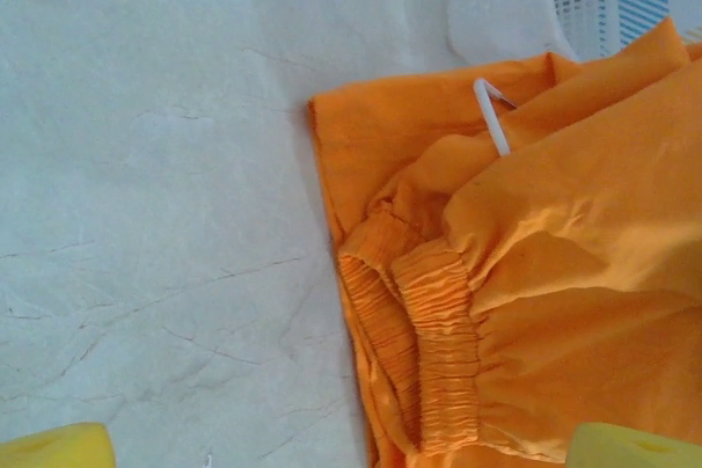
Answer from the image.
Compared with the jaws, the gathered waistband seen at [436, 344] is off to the right.
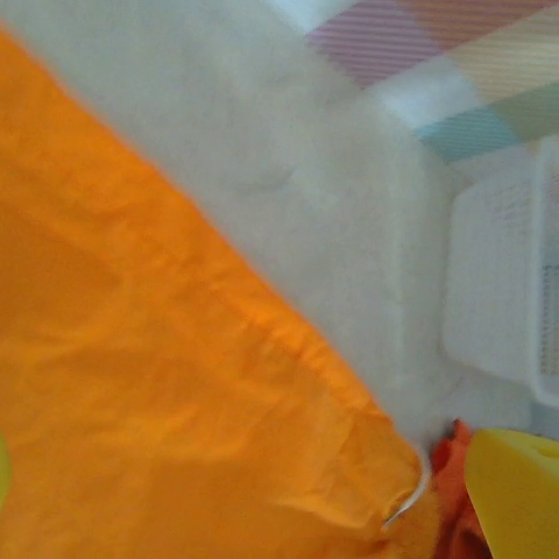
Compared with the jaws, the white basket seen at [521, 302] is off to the right.
